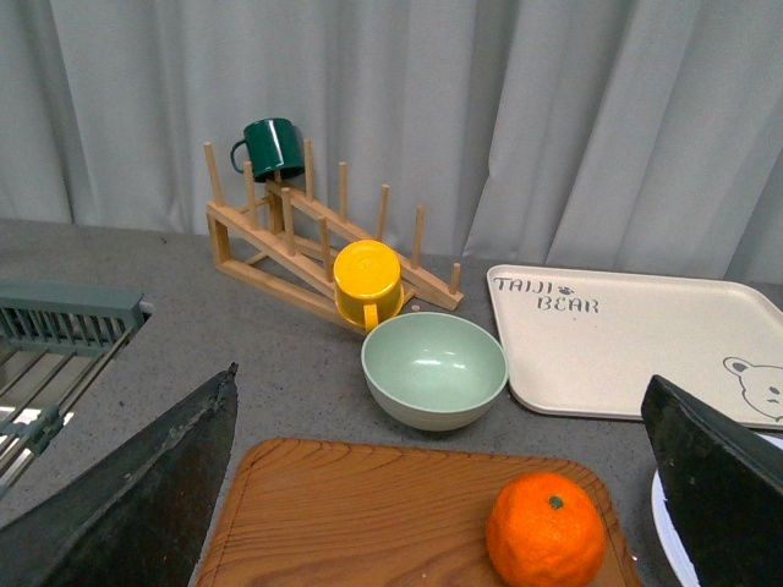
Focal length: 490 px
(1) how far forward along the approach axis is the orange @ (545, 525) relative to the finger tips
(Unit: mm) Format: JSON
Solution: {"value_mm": 110}
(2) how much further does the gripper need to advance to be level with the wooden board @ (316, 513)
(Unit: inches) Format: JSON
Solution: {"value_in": 6.3}
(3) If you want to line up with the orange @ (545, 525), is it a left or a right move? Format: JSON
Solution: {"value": "right"}
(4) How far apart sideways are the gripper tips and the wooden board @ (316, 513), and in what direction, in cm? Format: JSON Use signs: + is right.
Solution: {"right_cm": -6.6}
